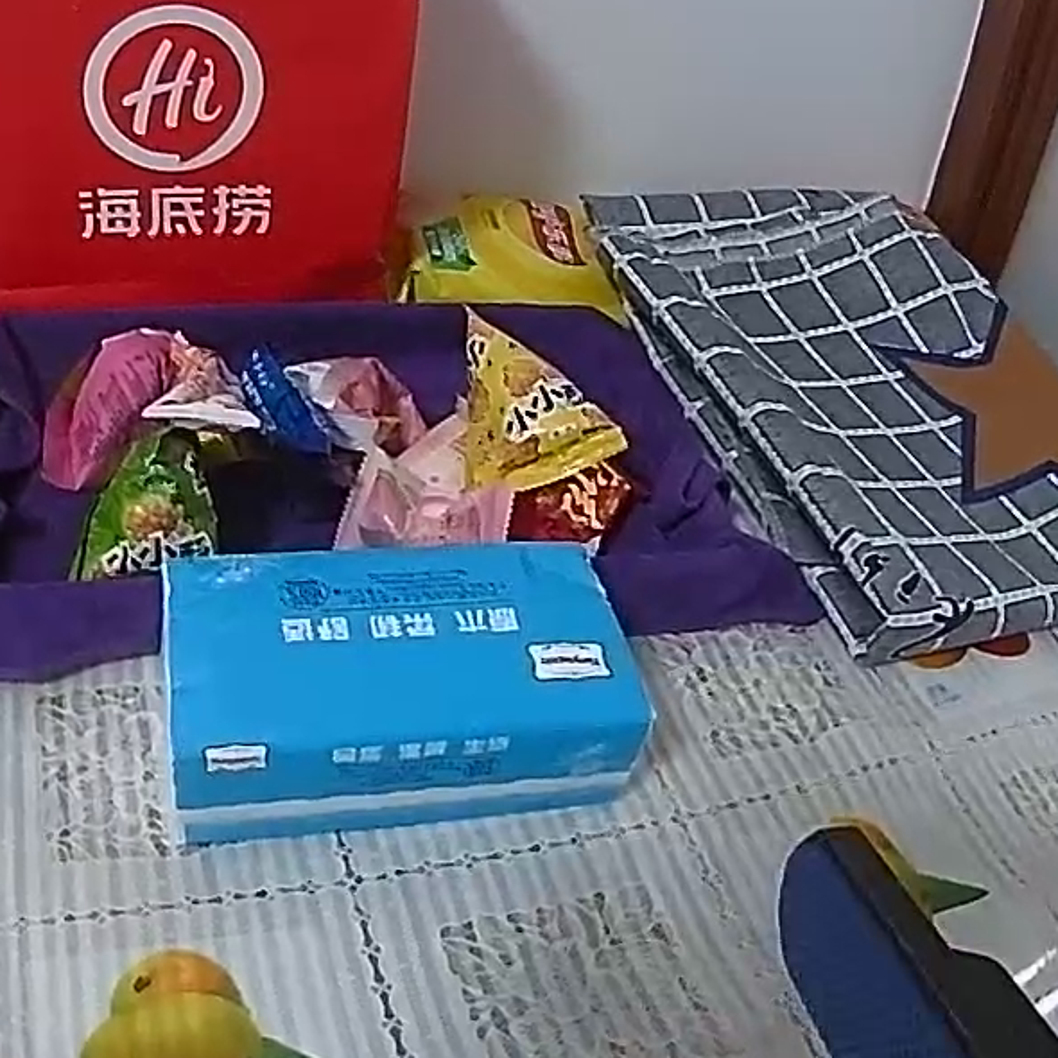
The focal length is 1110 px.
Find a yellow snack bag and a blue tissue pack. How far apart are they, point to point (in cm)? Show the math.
Yellow snack bag: at (494, 250), depth: about 61.6 cm
Blue tissue pack: at (375, 687), depth: about 34.5 cm
Offset across the image: about 22.2 cm
Depth offset = 61.6 - 34.5 = 27.1 cm
Distance = sqrt(offset across the image^2 + depth offset^2) = sqrt(22.2^2 + 27.1^2) = 35.0 cm
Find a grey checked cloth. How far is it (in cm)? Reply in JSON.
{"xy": [773, 307], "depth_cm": 61.9}
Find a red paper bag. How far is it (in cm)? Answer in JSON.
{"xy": [176, 24], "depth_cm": 45.9}
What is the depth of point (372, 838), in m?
0.37
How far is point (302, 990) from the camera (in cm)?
32.3
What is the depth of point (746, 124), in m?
0.69
